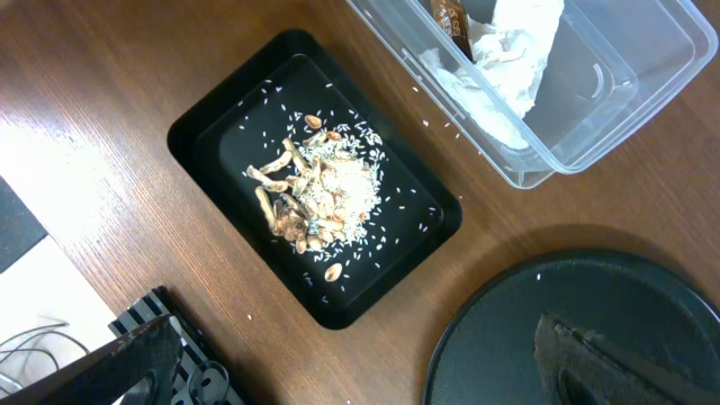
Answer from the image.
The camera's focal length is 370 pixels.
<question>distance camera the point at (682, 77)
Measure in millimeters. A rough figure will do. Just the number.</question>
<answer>317</answer>
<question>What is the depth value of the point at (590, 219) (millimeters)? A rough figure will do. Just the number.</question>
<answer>413</answer>
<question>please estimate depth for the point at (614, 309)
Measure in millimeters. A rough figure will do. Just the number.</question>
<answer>407</answer>
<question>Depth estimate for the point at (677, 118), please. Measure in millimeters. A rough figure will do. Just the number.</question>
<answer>419</answer>
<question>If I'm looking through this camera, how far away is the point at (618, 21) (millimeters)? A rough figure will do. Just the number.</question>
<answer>377</answer>
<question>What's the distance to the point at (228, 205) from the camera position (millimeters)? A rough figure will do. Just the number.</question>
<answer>404</answer>
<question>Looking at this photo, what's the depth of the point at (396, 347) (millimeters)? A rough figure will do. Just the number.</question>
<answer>405</answer>
